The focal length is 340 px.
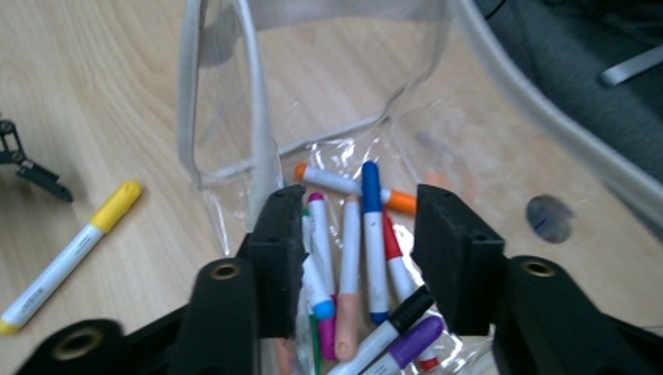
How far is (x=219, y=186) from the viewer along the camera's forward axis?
1.002 ft

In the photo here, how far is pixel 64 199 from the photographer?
268 mm

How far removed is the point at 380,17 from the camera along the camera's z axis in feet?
0.743

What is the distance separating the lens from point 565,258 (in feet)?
1.052

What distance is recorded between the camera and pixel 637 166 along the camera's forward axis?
1197 millimetres

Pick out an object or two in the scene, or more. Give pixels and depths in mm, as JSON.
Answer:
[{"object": "blue-capped marker", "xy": [372, 235], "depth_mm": 281}]

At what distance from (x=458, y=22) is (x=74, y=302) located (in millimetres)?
318

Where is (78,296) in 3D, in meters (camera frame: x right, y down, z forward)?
(-0.194, 0.084, 0.259)

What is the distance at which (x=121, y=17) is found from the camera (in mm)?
366

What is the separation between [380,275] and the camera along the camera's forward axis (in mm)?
272

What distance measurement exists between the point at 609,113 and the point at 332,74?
139.8 cm

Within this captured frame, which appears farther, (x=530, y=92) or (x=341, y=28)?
(x=341, y=28)

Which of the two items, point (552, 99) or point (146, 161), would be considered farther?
point (552, 99)

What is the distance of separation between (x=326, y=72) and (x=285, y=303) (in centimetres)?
33.3

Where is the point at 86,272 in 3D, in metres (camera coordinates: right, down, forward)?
(-0.193, 0.067, 0.266)

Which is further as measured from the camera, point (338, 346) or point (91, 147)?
point (91, 147)

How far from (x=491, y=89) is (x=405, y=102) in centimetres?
10.9

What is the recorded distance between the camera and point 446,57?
1.318ft
